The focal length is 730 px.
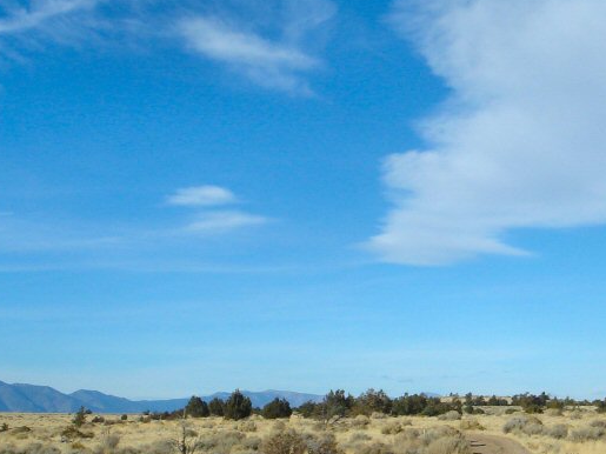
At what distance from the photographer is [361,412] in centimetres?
7516

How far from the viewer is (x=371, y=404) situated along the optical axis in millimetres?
78080

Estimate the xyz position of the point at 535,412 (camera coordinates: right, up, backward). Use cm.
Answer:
(2378, -1905, -7137)

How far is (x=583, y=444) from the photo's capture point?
1256 inches

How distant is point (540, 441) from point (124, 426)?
37725 millimetres

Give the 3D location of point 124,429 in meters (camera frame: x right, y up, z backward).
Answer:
(-12.94, -15.12, -55.70)

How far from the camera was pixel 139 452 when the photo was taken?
33511mm

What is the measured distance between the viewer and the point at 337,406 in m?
70.9

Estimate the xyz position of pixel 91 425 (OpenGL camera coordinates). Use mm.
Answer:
(-17900, -17274, -65527)

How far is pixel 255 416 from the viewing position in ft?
236

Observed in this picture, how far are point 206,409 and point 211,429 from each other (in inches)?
1060

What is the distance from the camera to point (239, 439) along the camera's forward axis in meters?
38.0

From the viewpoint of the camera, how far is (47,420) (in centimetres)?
8051

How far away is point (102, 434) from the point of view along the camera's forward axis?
49713 millimetres
